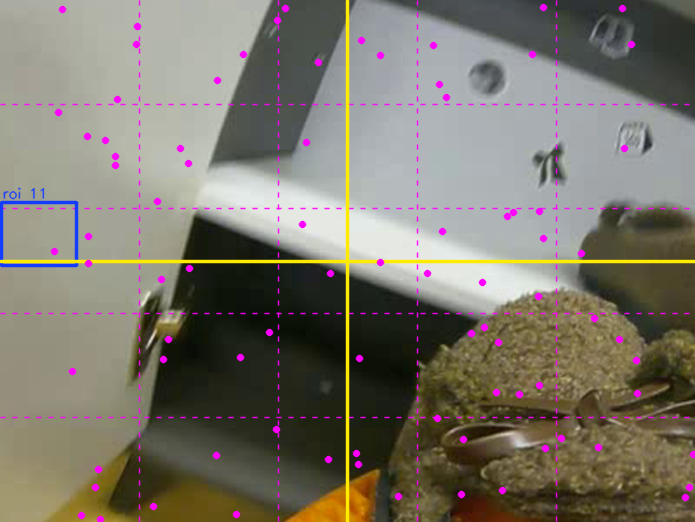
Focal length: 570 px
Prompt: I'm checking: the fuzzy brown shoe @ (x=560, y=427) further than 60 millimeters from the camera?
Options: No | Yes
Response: Yes

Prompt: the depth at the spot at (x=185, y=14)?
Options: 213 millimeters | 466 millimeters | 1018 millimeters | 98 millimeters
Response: 213 millimeters

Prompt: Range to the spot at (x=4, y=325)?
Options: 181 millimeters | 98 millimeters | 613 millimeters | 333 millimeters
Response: 181 millimeters

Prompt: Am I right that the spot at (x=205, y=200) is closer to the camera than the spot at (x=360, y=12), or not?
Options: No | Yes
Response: Yes

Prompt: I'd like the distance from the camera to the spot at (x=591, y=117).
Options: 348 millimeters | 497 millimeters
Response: 497 millimeters

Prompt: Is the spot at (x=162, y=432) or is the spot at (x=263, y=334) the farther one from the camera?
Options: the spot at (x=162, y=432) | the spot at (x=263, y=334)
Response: the spot at (x=263, y=334)

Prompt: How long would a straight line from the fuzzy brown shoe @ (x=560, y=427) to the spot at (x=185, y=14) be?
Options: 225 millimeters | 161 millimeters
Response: 225 millimeters

